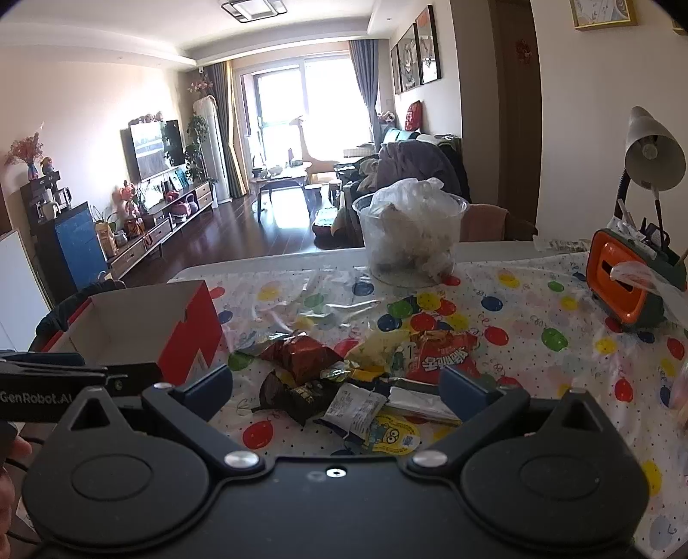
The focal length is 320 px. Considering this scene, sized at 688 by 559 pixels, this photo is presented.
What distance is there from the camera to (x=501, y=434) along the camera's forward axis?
67 mm

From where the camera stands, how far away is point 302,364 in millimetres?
410

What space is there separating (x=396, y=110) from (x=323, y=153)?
1.29 metres

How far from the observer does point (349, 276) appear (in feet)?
2.20

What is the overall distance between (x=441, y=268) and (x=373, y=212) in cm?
16.8

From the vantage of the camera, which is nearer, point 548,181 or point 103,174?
point 548,181

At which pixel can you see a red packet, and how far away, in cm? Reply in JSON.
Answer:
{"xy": [446, 357], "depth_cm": 40.1}

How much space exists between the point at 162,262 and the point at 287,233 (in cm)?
135.3

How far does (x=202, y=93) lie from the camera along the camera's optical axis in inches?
152.80

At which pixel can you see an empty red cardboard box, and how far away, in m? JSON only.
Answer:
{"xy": [189, 336], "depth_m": 0.414}

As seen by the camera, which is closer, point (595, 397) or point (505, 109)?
point (595, 397)

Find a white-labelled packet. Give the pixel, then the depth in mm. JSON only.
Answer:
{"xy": [354, 405], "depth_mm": 351}

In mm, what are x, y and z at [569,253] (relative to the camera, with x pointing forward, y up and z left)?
(658, 101, -595)

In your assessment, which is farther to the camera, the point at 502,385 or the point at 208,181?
the point at 208,181

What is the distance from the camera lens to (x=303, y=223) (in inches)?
135.88

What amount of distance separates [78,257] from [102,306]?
1945 mm

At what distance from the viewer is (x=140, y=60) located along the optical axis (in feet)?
8.29

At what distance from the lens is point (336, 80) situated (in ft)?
13.16

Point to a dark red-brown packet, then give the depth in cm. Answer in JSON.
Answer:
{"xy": [301, 357], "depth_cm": 41.3}

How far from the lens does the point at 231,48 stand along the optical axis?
133.92 inches

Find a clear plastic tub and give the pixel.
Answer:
(409,241)

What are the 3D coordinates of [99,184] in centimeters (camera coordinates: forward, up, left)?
(232.8, 103.6, 228.1)
